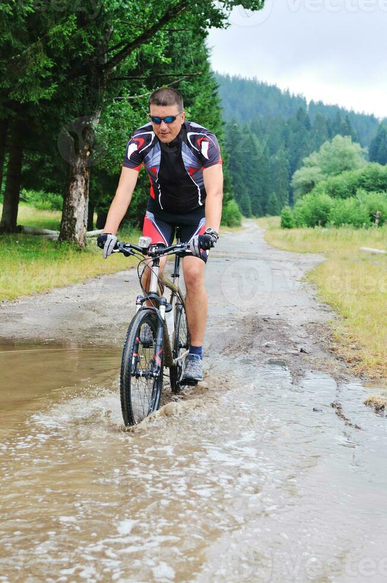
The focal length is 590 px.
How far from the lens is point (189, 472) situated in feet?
10.1

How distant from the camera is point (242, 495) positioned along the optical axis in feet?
9.36

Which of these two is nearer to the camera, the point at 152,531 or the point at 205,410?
the point at 152,531

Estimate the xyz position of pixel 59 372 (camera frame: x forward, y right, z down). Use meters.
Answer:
(5.15, -1.17, 0.70)

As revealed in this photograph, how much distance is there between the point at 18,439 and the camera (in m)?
3.43

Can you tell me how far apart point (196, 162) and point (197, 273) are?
32.7 inches

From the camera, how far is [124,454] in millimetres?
3260

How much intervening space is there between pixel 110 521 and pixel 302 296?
890 cm

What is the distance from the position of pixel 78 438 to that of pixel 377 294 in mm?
8340

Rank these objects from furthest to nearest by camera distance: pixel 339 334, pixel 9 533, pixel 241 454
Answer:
pixel 339 334 → pixel 241 454 → pixel 9 533

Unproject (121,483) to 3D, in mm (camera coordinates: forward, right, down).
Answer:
(2883, -351, 938)

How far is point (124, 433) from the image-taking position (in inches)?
141

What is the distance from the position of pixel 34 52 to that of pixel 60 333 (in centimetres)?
895

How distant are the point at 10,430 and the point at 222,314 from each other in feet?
17.8

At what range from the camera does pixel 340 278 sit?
13.8 metres

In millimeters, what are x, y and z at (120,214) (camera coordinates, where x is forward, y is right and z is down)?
(4344, -537, -566)

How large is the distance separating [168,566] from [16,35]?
1340cm

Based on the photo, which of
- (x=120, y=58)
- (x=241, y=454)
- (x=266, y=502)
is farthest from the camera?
(x=120, y=58)

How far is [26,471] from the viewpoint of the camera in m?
2.99

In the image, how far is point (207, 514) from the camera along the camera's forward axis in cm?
263

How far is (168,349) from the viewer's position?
4.30m

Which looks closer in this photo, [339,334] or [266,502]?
[266,502]

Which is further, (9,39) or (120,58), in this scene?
(120,58)
